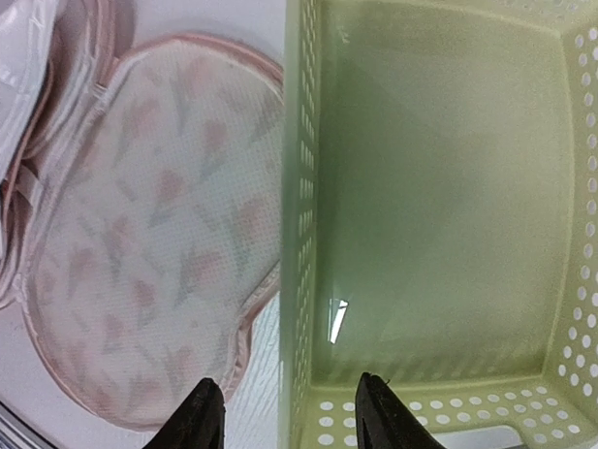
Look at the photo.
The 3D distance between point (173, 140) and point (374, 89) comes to 13.4 cm.
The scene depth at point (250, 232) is 20.7 cm.
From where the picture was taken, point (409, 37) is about 18.9 cm away.
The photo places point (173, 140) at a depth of 20.6 cm.
